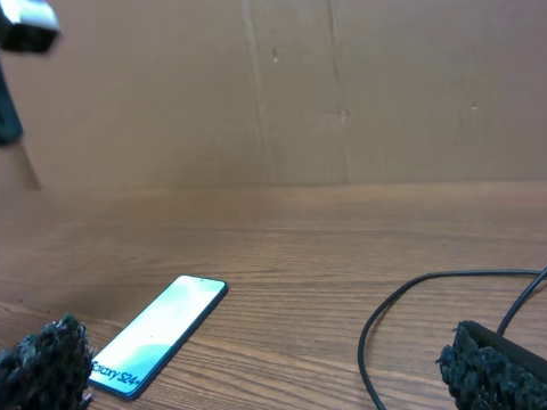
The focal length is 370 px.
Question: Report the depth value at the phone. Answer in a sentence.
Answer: It's 34.8 cm away.

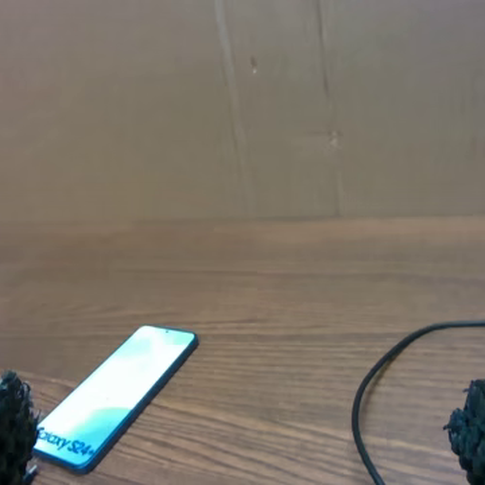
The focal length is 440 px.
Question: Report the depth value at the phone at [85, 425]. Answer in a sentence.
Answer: It's 34.8 cm away.

